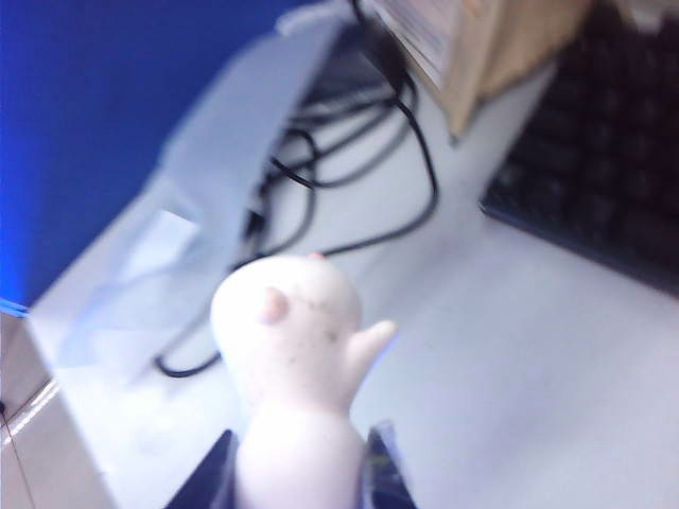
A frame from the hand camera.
the pale white-pink doll @ <291, 371> z distance from camera: 9.3 centimetres.
camera-to-white desk @ <552, 362> distance: 25.7 centimetres.
line length the white desk @ <552, 362> to the surface at <327, 481>: 21.0 centimetres.
the surface at <586, 474> distance from viewpoint: 23.4 centimetres.
further back: the surface at <154, 125> or the surface at <144, 444>: The surface at <154, 125>.
depth reading for the surface at <327, 481>: 8.1 centimetres.
